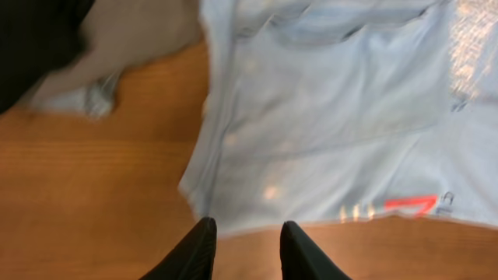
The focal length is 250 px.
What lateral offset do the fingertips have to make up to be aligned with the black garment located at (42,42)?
Compared with the fingertips, the black garment located at (42,42) sits off to the side by 0.143 metres to the left.
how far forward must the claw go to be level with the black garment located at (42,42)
Moving straight along its axis, the tool tip reaches the level of the black garment located at (42,42) after 0.114 metres.
